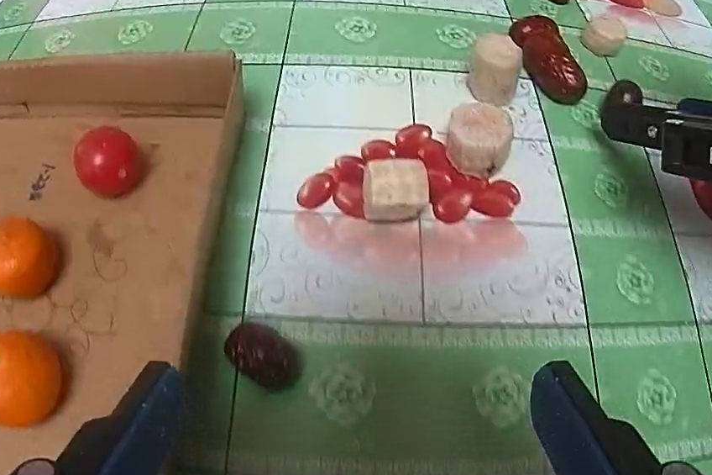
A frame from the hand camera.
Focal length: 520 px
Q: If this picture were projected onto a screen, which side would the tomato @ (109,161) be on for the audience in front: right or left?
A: left
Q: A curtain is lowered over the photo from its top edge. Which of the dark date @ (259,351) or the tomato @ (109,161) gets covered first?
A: the tomato
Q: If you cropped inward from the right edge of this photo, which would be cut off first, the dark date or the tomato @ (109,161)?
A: the dark date
